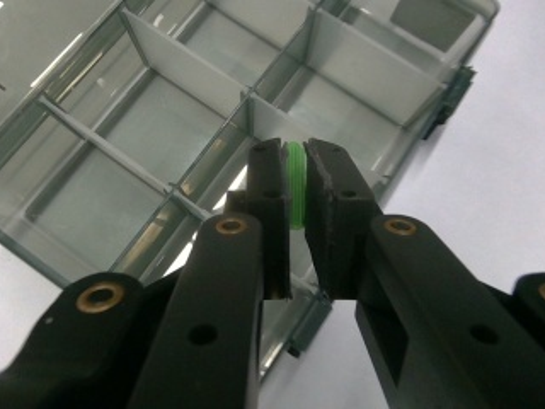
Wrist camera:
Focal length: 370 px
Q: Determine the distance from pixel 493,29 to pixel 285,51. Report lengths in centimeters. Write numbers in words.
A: fourteen centimetres
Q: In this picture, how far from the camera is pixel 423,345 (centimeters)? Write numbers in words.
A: six centimetres
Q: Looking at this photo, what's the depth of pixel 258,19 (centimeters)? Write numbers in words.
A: nineteen centimetres
